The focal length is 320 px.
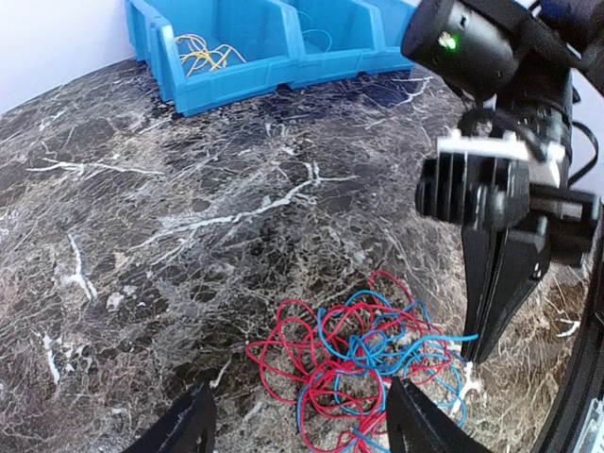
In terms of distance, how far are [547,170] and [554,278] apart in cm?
26.7

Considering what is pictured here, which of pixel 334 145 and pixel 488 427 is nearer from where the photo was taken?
pixel 488 427

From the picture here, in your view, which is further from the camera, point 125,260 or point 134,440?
point 125,260

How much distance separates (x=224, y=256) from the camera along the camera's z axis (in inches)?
9.96

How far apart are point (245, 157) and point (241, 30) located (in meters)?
0.220

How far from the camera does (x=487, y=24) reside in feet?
0.434

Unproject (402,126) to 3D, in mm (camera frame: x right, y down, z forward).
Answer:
(144, -134, 400)

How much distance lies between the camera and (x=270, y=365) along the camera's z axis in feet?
0.686

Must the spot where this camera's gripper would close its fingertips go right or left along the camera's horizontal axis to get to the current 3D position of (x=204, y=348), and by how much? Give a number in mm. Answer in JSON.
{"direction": "left", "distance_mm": 65}

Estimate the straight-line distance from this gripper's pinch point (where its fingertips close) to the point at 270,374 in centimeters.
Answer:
12.4

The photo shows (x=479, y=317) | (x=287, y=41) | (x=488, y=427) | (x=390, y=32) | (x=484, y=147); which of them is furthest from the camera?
(x=390, y=32)

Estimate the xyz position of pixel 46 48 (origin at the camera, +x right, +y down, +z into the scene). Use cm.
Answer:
(-36.4, -26.4, 32.7)

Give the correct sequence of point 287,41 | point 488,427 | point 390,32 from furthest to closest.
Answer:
point 390,32 → point 287,41 → point 488,427

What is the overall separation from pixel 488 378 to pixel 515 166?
216 millimetres

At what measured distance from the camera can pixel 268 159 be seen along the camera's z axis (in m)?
0.323

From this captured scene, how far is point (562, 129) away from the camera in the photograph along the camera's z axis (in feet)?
0.460

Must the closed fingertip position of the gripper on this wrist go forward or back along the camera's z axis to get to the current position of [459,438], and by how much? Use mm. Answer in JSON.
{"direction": "back", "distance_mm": 36}

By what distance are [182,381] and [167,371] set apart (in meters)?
0.013

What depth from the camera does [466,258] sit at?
0.528 feet

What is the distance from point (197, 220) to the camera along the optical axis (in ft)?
0.879

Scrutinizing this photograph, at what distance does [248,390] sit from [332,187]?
201 mm

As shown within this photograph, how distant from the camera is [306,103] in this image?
395mm

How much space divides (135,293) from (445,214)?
0.216 metres

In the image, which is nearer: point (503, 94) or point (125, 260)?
point (503, 94)

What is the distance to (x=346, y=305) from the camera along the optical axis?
244 millimetres

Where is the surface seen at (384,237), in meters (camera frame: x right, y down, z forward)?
(0.083, 0.009, 0.289)

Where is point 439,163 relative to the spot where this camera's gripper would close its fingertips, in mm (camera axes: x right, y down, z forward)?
(46, -75, 6)
